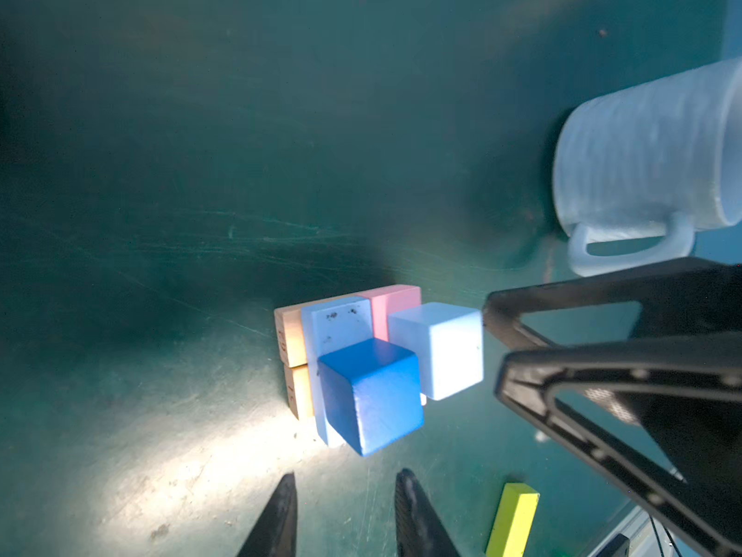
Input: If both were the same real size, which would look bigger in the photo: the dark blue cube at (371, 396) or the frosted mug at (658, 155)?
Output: the dark blue cube
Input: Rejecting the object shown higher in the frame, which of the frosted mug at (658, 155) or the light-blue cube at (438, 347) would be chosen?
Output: the light-blue cube
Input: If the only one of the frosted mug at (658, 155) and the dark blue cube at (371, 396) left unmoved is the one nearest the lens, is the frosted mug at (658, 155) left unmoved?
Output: no
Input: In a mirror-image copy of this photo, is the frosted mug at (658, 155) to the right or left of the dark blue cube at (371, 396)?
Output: left
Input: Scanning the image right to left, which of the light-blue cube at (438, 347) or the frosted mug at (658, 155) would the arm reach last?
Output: the light-blue cube
